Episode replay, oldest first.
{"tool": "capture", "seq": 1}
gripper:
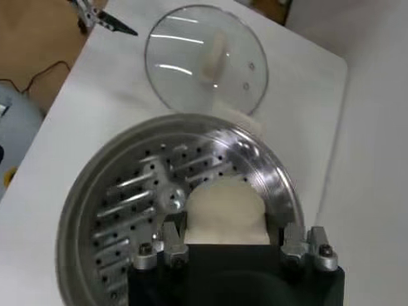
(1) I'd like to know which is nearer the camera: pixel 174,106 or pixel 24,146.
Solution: Pixel 174,106
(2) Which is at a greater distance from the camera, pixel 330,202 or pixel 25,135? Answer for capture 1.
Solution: Pixel 25,135
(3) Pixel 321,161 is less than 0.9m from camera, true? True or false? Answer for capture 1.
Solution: True
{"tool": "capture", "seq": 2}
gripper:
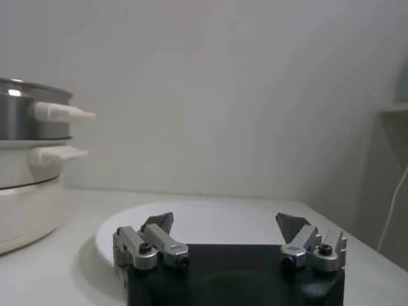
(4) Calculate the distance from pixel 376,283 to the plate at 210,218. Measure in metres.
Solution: 0.288m
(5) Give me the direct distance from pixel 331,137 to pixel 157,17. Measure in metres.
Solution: 0.567m
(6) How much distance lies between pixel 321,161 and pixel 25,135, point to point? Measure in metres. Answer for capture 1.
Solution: 0.958m
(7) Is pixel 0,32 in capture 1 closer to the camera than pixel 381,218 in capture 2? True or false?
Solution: False
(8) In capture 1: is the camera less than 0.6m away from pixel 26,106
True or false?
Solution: False
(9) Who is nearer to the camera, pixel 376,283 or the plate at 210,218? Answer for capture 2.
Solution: Pixel 376,283
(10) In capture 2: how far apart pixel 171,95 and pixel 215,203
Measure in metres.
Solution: 0.297m
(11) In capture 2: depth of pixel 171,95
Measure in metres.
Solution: 0.711m
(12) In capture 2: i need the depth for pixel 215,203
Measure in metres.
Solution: 0.635m
